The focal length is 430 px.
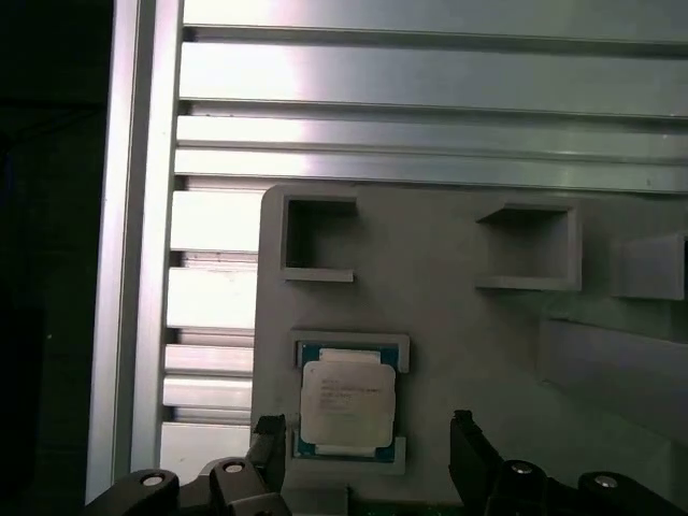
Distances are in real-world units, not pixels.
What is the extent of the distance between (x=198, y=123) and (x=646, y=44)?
242mm

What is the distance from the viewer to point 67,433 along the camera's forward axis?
104.6cm

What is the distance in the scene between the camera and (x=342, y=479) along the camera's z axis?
0.685ft

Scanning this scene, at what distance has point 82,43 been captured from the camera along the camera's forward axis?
1070mm

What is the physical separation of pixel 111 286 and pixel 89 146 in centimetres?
105.2

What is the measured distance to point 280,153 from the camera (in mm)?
224

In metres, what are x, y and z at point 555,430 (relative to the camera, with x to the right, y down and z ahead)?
(0.106, 0.084, 0.210)

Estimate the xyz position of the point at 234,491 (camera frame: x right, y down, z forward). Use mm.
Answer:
(-24, 51, 94)

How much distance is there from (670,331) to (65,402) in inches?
48.66

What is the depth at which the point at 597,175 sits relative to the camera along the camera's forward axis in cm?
22.2

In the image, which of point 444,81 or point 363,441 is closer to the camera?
point 363,441

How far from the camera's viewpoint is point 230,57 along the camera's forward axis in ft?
0.741

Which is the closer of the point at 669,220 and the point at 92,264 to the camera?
the point at 669,220

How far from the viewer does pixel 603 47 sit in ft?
0.737

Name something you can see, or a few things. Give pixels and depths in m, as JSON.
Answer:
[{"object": "grey fixture", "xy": [452, 323], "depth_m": 0.212}, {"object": "cpu", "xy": [347, 403], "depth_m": 0.196}]

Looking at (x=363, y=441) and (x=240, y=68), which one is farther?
(x=240, y=68)

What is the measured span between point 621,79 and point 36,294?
1.261m

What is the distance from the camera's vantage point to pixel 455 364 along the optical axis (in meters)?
0.211
